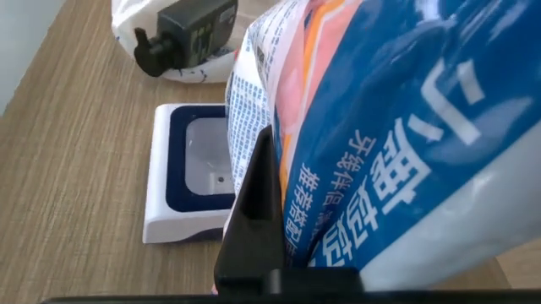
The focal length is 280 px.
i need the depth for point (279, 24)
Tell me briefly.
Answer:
It's 8.6 cm away.
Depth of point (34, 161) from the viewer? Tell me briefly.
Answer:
Estimated at 20.1 cm.
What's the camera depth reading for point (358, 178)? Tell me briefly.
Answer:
Roughly 6.1 cm.
